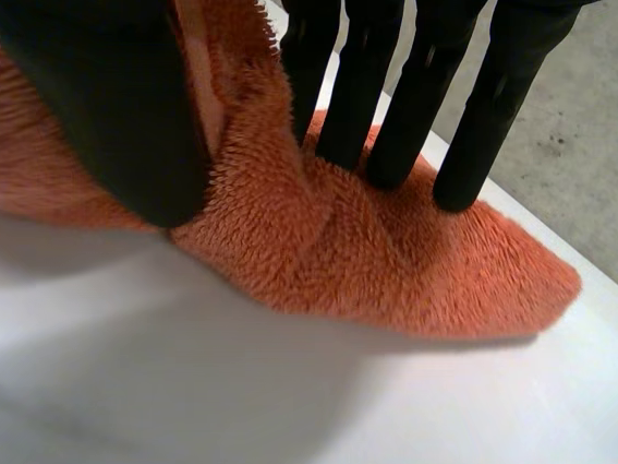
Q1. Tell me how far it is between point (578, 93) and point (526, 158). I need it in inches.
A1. 3.2 inches.

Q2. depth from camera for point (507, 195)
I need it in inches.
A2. 19.4 inches.

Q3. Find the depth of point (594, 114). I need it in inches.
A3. 17.3 inches.

